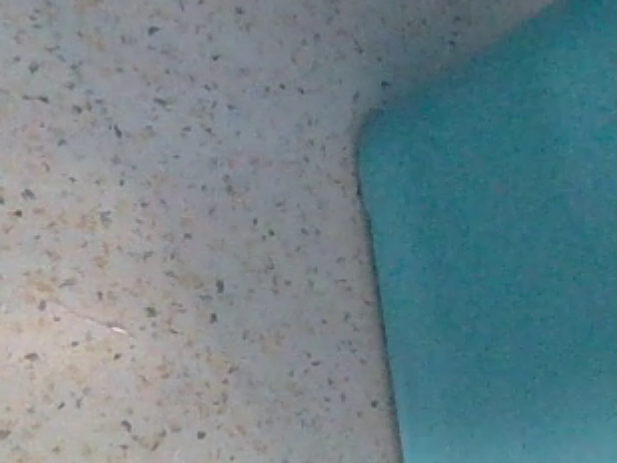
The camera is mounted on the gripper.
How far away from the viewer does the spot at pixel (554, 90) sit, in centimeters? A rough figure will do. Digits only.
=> 23
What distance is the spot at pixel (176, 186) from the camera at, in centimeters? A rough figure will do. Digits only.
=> 28
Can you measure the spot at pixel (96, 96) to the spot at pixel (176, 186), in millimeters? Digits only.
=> 38
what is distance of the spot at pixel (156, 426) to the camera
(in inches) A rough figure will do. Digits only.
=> 10
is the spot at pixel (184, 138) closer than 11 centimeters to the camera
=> no
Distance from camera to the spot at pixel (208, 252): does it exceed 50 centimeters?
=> no
